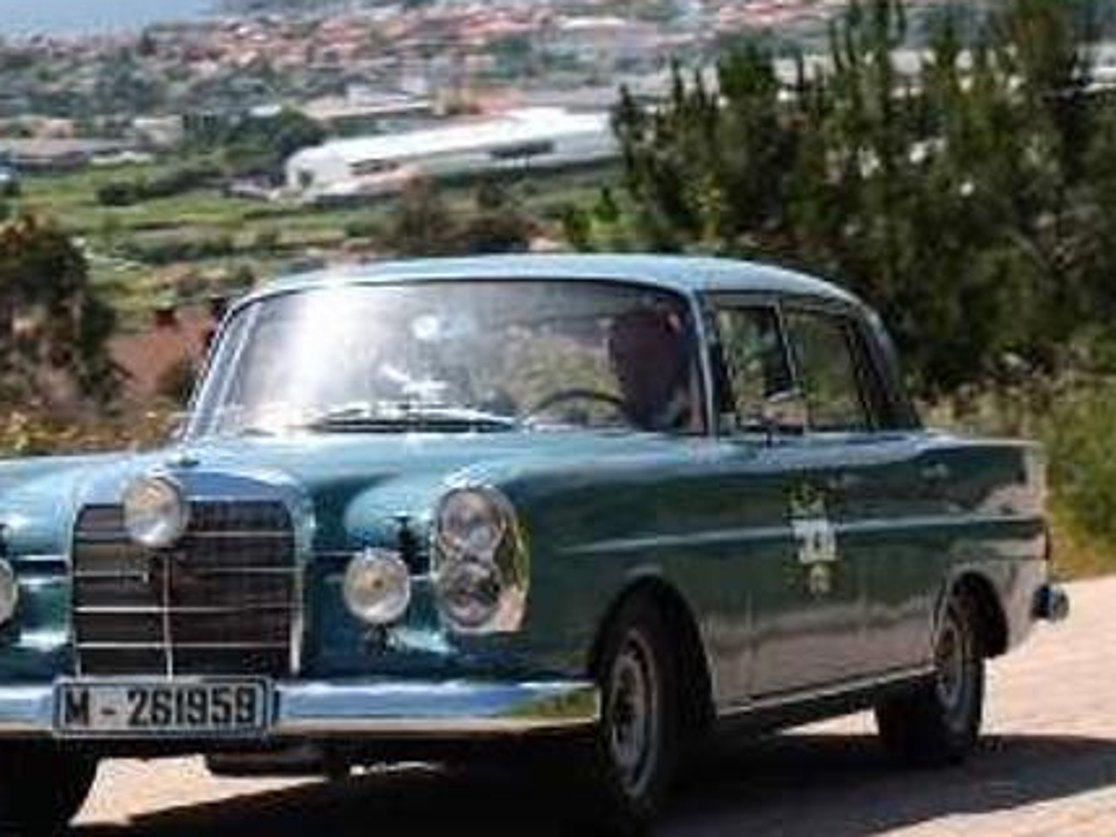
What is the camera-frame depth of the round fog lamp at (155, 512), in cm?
1028.9
